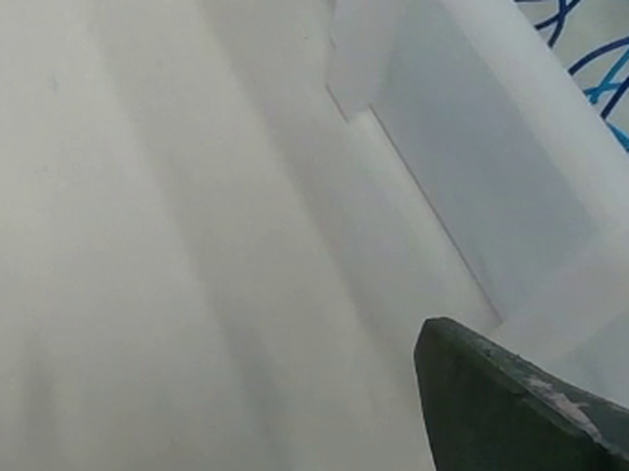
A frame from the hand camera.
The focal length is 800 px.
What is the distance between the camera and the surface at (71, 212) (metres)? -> The depth is 0.224m.
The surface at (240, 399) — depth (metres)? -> It's 0.207m away.
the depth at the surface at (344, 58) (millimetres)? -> I'd estimate 234mm.
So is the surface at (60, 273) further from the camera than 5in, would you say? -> yes
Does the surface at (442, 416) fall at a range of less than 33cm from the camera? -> yes
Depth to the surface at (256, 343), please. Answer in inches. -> Looks like 8.4in.
